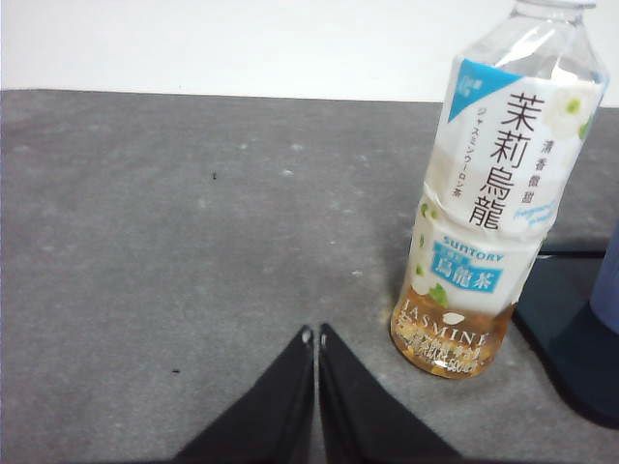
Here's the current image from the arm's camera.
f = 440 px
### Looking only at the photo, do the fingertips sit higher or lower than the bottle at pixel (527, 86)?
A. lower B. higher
A. lower

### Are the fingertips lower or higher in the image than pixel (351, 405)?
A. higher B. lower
A. higher

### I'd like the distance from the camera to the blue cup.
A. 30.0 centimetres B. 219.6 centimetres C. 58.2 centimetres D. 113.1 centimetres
A. 30.0 centimetres

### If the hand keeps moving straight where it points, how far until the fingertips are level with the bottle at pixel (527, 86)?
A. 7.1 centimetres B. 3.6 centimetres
A. 7.1 centimetres

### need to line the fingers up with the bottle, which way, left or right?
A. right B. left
A. right

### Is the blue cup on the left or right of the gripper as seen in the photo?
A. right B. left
A. right

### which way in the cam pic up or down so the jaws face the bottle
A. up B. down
A. up

